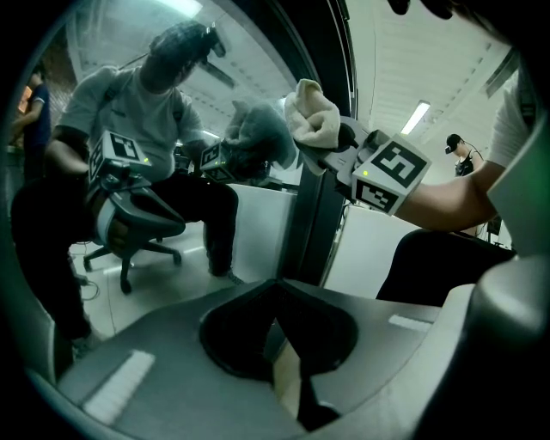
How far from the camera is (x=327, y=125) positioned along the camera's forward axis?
115mm

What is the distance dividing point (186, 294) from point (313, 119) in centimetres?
79.1

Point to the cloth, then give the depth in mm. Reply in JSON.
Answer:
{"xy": [312, 116], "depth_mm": 125}

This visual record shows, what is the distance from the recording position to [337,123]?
4.50 inches

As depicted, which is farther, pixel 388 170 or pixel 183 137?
pixel 183 137

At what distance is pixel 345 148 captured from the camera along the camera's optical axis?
16.4 centimetres

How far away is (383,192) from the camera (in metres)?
0.117

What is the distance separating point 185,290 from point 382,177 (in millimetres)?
828

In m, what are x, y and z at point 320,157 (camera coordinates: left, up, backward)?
(-0.063, 0.090, -0.174)

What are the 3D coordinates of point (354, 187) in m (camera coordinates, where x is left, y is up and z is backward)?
(-0.096, 0.040, -0.148)

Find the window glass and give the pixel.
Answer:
(250,232)

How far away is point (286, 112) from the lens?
0.141 meters

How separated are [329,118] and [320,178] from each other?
0.500 metres

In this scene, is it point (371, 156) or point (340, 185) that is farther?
point (340, 185)

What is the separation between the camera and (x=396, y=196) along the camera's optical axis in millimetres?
106

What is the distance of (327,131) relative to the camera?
118mm

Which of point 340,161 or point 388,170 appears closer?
point 388,170

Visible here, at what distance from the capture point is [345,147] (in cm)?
16.3
